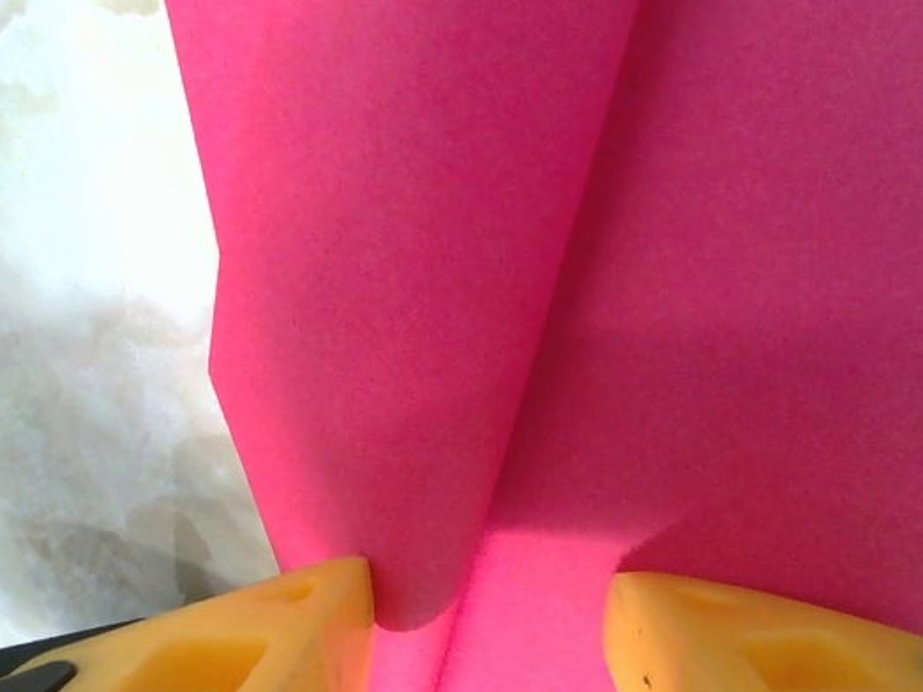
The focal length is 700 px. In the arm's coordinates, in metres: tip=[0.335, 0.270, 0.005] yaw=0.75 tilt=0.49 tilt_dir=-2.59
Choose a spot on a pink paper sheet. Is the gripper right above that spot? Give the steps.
Pink paper sheet: pixel (761, 399)
Spot straight below the gripper: (508, 586)
Error right in the picture ≈ 0.029 m
Error up in the picture ≈ 0.034 m
Picture right, in the arm's axes = (cos(yaw), sin(yaw)) = (cos(0.75), sin(0.75)) = (0.732, 0.682)
Picture up, in the arm's axes = (-sin(yaw), cos(yaw)) = (-0.682, 0.732)
Move = error right × picture right + error up × picture up = 0.029 × (0.732, 0.682) + 0.034 × (-0.682, 0.732) = (-0.002, 0.045) m
Target = tip + move = (0.335, 0.270) + (-0.002, 0.045) = (0.333, 0.315) m
Distance to move = √((-0.002)² + 0.045²) = 0.045 m
Lined up (within 0.02 m)? 0.045 ≥ 0.02, so no
